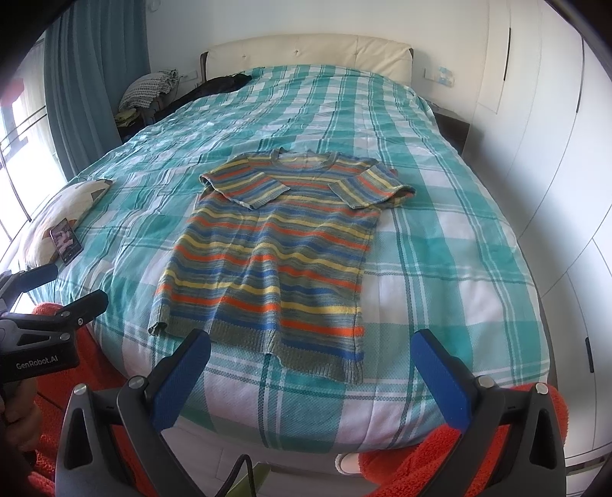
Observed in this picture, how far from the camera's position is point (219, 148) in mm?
621

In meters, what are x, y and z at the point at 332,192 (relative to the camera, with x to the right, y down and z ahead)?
(0.045, -0.139, 0.460)

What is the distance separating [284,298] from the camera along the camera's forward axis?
0.981 ft

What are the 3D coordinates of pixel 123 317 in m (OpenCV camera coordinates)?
(-0.307, 0.094, 0.287)

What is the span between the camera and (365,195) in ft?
1.47

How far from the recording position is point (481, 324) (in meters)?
0.26

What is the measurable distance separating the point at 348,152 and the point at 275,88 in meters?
1.08

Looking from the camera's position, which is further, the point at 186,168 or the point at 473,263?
the point at 186,168

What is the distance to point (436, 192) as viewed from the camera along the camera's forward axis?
0.46 m

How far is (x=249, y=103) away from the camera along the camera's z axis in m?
1.14

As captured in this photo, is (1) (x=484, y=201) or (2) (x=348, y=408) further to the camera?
(1) (x=484, y=201)

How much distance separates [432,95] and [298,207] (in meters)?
1.88

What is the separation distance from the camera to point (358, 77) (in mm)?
1169

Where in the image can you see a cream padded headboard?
(306,50)

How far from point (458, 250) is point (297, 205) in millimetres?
307

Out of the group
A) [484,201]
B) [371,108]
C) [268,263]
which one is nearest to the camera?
[268,263]

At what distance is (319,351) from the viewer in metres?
0.26

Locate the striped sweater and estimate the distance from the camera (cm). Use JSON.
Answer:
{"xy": [267, 244], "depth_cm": 34.6}

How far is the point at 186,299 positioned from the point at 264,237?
15.2 centimetres
